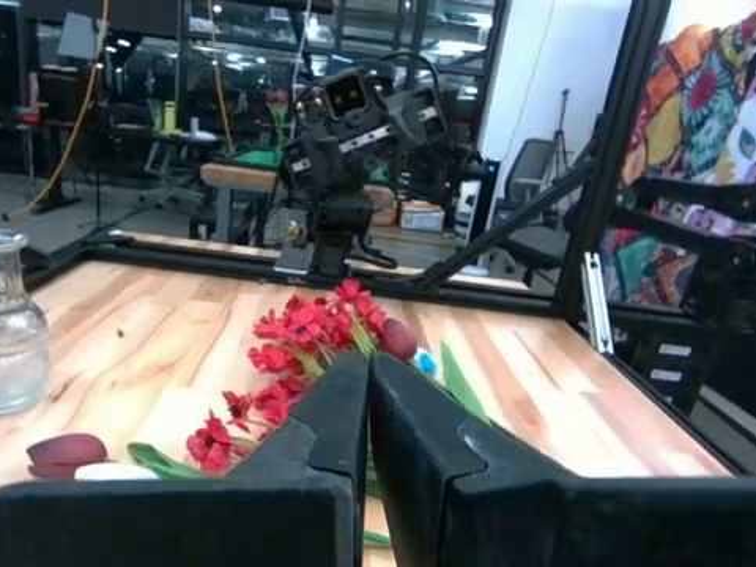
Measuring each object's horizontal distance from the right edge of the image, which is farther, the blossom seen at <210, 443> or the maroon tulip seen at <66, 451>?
The maroon tulip
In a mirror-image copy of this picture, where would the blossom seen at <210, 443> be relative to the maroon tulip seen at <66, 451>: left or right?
Left
